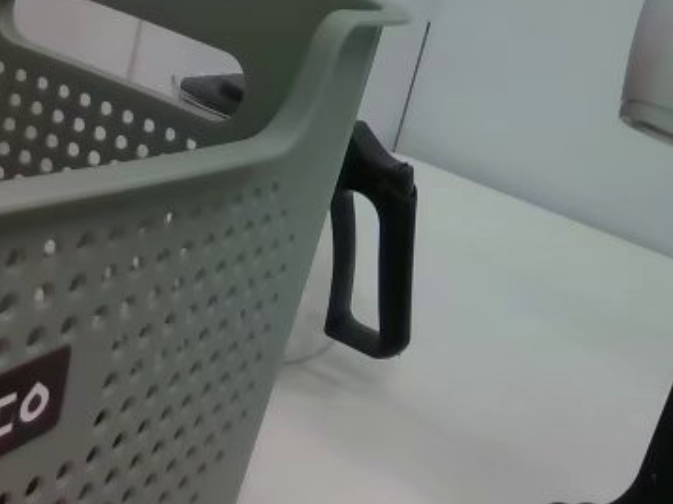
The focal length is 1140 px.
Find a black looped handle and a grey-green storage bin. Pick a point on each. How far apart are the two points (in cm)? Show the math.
Black looped handle: at (371, 173), depth ≈ 50.6 cm
Grey-green storage bin: at (113, 241), depth ≈ 25.9 cm
Offset across the image ≈ 3.1 cm
Depth offset = 50.6 − 25.9 = 24.7 cm
Straight-line distance = √(offset across the image² + depth offset²) = √(3.1² + 24.7²) = 24.9 cm
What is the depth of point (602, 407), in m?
0.591
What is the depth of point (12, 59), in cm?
44.5
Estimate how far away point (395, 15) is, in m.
0.353
